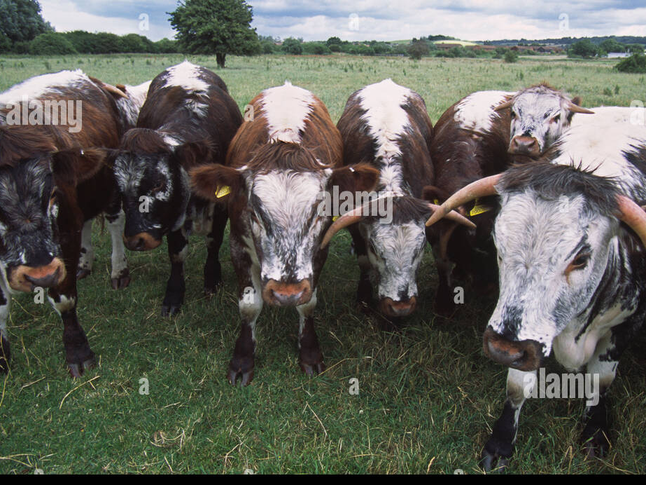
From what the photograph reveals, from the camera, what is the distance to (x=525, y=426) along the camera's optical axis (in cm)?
370

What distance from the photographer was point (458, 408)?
13.1 feet

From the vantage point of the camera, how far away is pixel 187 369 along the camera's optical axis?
183 inches

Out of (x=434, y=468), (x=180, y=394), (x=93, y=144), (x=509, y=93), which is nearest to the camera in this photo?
(x=434, y=468)

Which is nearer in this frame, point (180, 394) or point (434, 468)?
point (434, 468)

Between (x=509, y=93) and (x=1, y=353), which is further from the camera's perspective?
(x=509, y=93)

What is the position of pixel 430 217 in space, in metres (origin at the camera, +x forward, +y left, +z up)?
(3.69, -0.84, 0.19)

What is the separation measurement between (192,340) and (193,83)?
3.66 meters

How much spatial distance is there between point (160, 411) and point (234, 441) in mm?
758

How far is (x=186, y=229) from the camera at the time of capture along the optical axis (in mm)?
5640

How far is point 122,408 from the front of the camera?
4.18 metres

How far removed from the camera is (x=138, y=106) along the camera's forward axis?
7701 millimetres

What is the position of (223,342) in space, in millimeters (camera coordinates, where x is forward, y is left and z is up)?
(4999, 1006, -1016)

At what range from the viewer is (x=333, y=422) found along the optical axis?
3943 mm

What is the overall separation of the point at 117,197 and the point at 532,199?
4747 mm

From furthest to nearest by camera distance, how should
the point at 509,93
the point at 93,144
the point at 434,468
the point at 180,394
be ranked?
1. the point at 509,93
2. the point at 93,144
3. the point at 180,394
4. the point at 434,468

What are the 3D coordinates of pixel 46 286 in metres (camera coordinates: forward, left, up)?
(3.68, 2.02, -0.32)

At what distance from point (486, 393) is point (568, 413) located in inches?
25.9

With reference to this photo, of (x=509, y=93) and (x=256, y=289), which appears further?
(x=509, y=93)

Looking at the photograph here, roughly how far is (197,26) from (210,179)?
42331 mm

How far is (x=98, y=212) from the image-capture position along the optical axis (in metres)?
5.59

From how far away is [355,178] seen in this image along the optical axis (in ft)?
13.4
